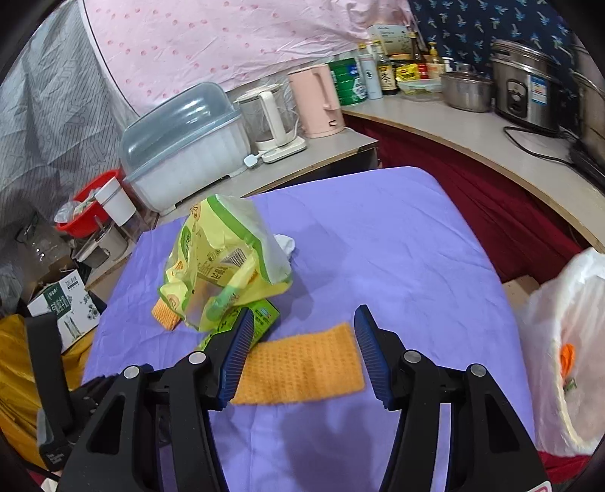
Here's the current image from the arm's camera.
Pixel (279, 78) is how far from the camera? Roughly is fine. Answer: 68 cm
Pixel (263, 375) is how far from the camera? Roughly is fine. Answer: 20 cm
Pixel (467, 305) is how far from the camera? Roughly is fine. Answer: 20 cm
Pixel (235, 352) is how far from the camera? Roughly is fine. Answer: 9 cm
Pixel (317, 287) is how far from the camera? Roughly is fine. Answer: 27 cm
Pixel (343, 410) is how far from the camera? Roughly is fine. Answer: 17 cm
